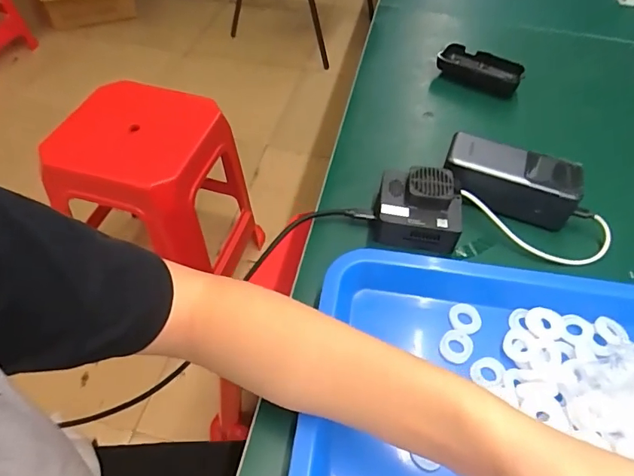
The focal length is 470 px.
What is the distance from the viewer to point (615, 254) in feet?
1.925

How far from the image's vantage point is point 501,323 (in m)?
0.396

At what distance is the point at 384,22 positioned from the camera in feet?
2.477

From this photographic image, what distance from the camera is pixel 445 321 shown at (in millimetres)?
398

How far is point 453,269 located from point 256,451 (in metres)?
0.213

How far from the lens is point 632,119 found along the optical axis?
0.623 m

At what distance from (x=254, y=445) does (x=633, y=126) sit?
617 mm

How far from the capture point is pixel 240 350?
30.2cm

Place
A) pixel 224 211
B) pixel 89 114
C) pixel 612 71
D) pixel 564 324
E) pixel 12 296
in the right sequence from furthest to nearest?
pixel 224 211 → pixel 89 114 → pixel 612 71 → pixel 564 324 → pixel 12 296

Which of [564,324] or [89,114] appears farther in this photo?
[89,114]

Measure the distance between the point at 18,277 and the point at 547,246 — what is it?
1.455 ft

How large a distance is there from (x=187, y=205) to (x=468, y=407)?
0.848 m

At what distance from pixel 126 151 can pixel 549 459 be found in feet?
2.775

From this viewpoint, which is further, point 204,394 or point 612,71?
point 204,394

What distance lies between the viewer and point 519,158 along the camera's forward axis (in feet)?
1.533

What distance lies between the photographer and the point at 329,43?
2056 mm

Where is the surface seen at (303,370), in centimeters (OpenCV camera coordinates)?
(-0.8, 8.1, 28.4)

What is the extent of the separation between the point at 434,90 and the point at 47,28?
6.536 ft

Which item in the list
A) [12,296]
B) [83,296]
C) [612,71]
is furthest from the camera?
[612,71]

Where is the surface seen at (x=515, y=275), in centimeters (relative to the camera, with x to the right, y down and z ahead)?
(16.7, 3.1, 39.5)

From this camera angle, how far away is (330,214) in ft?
1.507

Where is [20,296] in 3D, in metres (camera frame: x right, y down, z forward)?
(-0.151, 0.030, 0.238)

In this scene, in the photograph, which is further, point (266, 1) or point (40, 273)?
point (266, 1)
